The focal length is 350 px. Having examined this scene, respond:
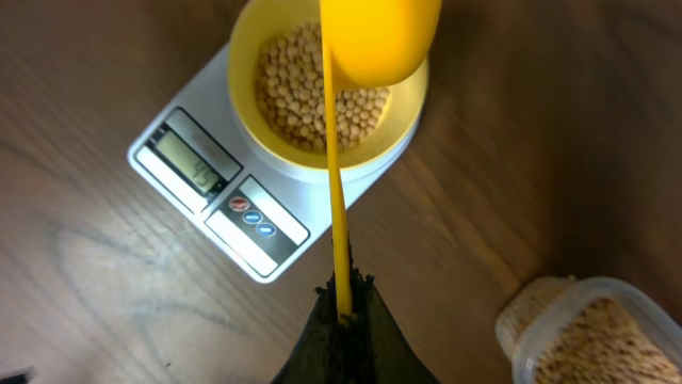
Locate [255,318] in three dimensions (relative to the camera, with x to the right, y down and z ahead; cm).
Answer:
(-7.1, 11.0, 29.7)

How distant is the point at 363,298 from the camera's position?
8.1 cm

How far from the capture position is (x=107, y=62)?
268 mm

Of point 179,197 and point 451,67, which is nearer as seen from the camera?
point 179,197

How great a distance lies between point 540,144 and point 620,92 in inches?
3.47

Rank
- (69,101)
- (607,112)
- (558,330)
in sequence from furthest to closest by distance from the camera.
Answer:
(607,112) → (69,101) → (558,330)

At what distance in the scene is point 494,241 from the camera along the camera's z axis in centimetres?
31.0

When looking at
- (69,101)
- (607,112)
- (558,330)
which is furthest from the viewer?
(607,112)

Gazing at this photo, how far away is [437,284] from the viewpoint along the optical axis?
0.309 metres

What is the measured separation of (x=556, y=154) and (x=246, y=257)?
0.934ft

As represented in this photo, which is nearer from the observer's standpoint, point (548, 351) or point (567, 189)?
point (548, 351)

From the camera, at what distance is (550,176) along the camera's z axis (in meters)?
0.310

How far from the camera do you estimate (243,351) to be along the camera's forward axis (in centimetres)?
29.9

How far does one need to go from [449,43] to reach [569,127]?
0.133 m

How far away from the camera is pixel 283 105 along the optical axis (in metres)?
0.230

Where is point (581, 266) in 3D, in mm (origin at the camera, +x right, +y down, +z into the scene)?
(228, 71, 320)

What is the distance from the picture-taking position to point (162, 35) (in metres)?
0.270

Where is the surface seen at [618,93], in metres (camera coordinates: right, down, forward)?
(0.253, -0.087, 0.309)

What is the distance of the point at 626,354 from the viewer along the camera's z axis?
27.8 cm

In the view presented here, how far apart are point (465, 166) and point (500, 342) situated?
16.0 cm

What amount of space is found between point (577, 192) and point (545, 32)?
145 millimetres

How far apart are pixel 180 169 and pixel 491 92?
0.265 m

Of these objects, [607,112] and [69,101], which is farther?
[607,112]
